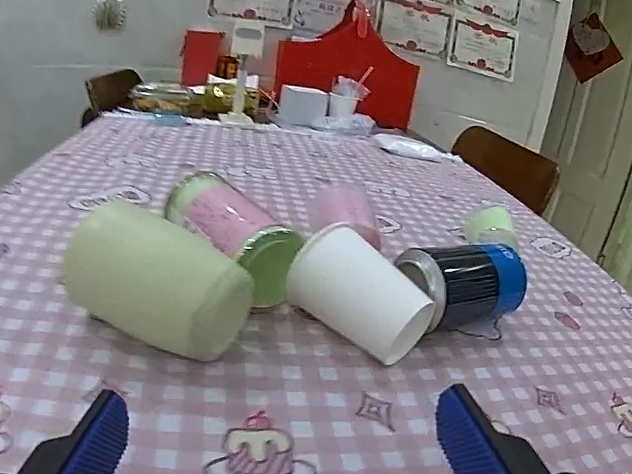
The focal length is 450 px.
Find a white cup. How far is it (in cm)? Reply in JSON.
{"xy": [339, 276], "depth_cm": 30.2}
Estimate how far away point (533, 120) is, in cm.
150.5
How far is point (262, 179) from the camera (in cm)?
62.4
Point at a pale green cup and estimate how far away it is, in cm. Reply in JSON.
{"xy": [147, 276], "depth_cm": 24.7}
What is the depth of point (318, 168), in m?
0.72
